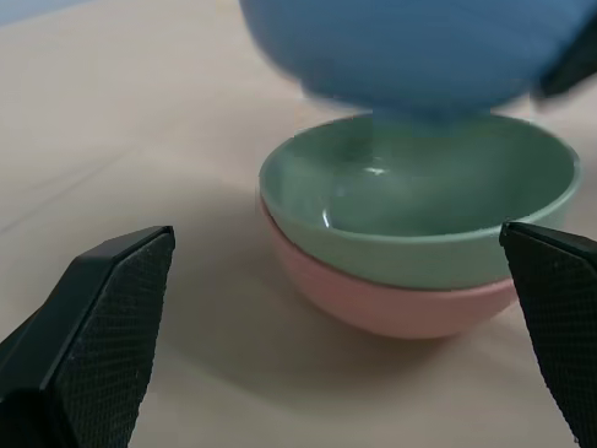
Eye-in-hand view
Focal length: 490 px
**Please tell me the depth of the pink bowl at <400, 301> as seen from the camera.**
17.0 cm

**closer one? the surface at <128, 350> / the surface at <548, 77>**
The surface at <128, 350>

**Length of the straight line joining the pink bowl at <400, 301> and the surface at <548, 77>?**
9.2 cm

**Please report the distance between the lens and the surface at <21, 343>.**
6.1 cm

